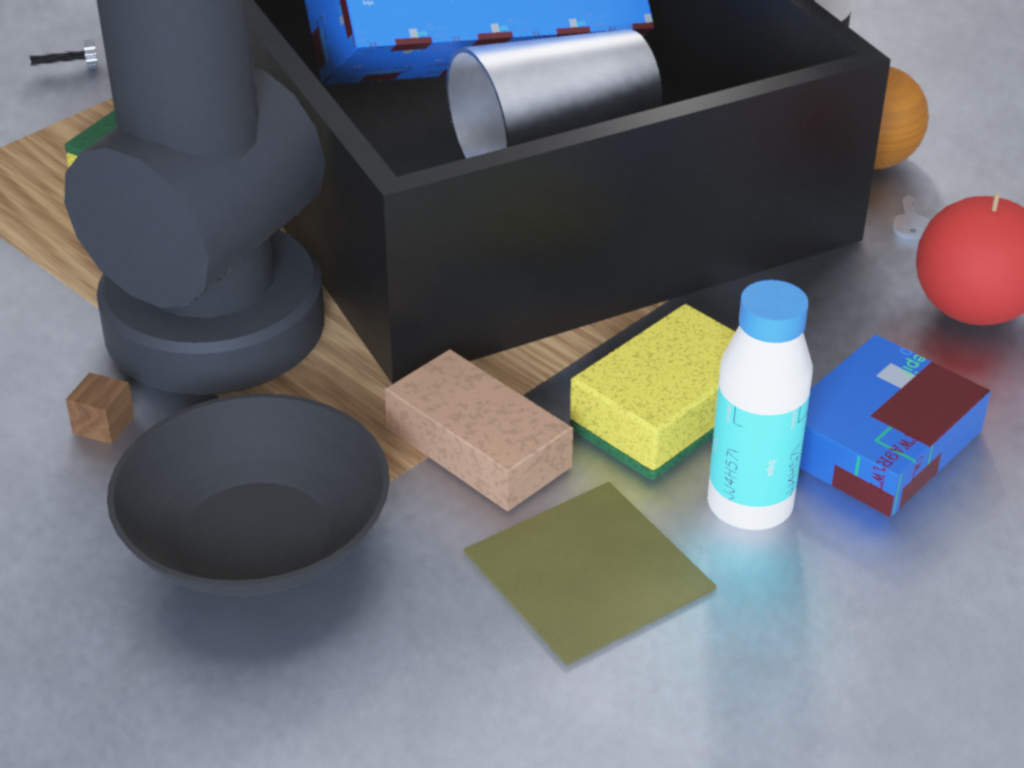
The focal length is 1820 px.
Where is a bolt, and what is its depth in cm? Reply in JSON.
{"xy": [69, 56], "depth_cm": 120.5}
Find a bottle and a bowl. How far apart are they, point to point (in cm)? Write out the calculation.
Bottle: pixel (761, 409), depth ≈ 83.1 cm
Bowl: pixel (248, 493), depth ≈ 89.2 cm
Difference in the image plane ≈ 24.7 cm
Depth difference = 89.2 − 83.1 = 6.1 cm
Total distance = √(difference in the image plane² + depth difference²) = √(24.7² + 6.1²) = 25.4 cm
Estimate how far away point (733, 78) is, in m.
1.122
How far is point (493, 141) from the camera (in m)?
1.120
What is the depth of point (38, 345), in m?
0.987
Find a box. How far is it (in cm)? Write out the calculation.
Position in the image: (479, 429)
Opposite edges: (406, 377), (553, 478)
Span in pixels = √((553 − 406)² + (478 − 377)²) = 178 px
Real span ≈ 9.2 cm
Depth = focal length × real span / span in pixels = 1820 × 9.2 / 178 = 94.1 cm
